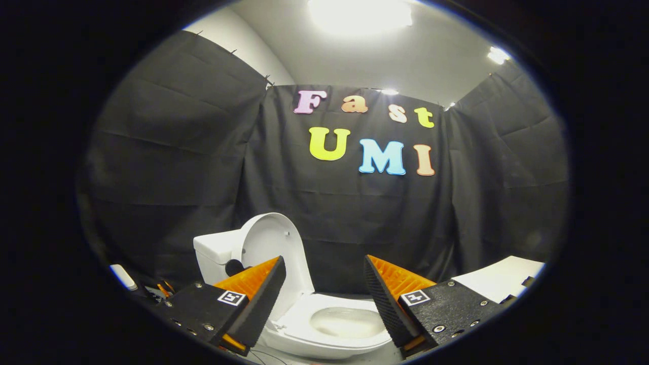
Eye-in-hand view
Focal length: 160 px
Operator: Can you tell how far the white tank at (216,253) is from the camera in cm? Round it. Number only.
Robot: 26
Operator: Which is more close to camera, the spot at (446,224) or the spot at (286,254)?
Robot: spot at (286,254)
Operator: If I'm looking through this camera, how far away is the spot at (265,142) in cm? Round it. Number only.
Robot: 122
